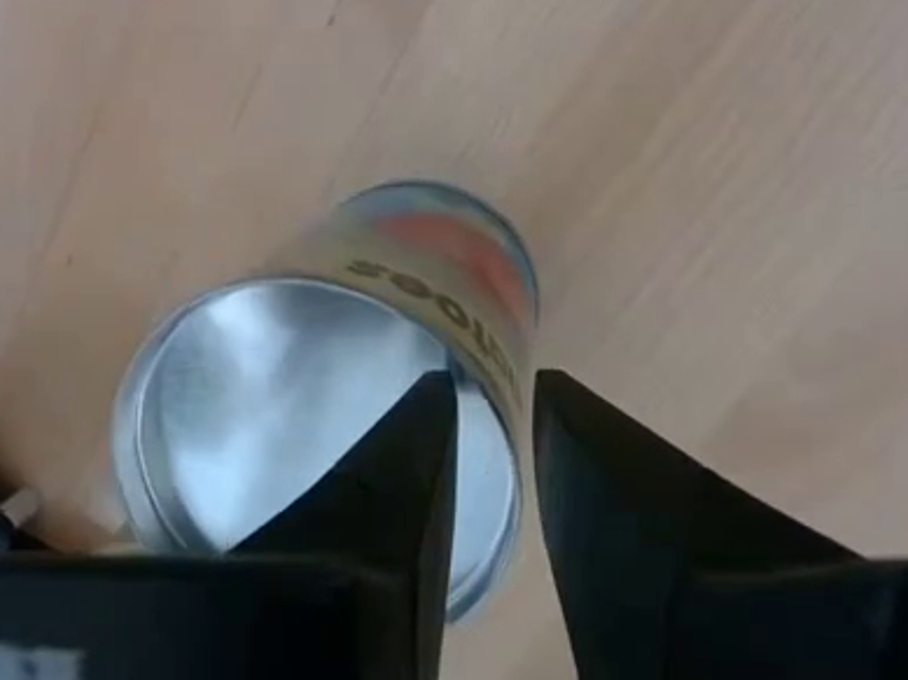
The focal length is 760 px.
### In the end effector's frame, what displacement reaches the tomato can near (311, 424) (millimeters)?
28 millimeters left; 12 millimeters down; 13 millimeters forward

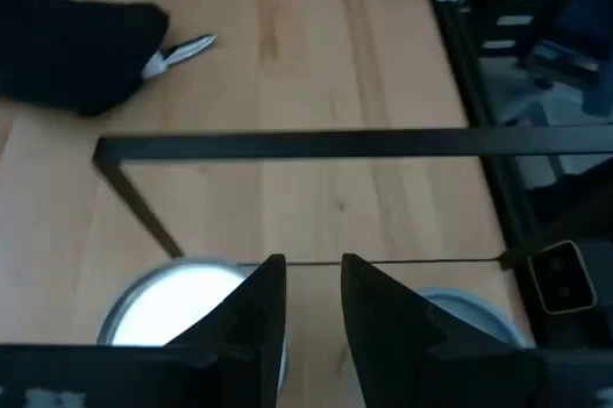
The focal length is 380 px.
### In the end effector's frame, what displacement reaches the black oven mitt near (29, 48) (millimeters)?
254 millimeters left; 73 millimeters up; 299 millimeters forward

